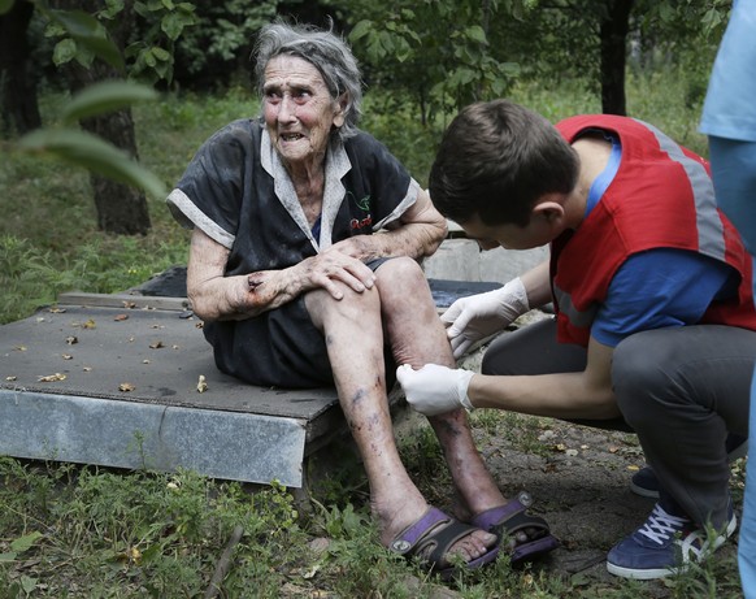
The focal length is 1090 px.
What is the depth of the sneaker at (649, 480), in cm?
319.3
